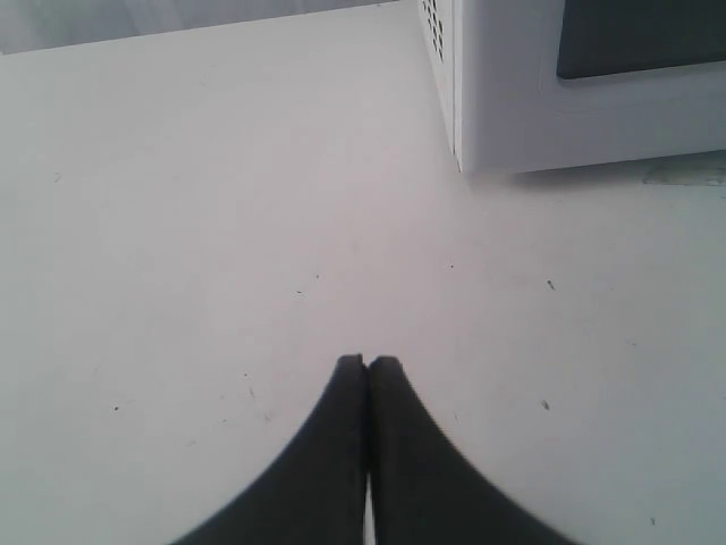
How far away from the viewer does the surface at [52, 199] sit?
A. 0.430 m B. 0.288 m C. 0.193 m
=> A. 0.430 m
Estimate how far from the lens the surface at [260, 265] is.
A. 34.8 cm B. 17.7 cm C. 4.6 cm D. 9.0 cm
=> A. 34.8 cm
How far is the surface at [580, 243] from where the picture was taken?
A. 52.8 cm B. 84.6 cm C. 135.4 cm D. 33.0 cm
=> D. 33.0 cm
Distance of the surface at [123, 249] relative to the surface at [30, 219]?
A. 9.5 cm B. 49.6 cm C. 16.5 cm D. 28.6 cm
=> A. 9.5 cm
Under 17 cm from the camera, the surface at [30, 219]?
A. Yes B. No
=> B. No
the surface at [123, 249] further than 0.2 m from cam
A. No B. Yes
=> B. Yes
